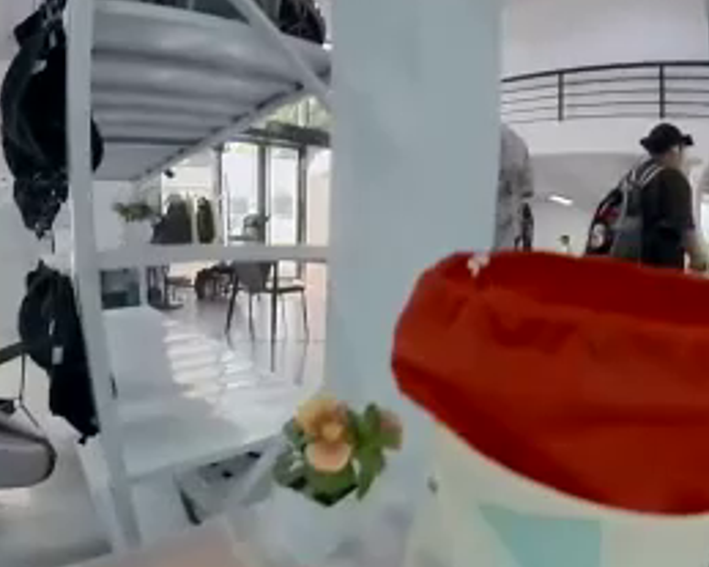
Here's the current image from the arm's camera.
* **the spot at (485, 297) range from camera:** 17.8 centimeters
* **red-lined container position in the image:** (611, 384)
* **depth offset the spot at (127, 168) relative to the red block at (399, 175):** not found
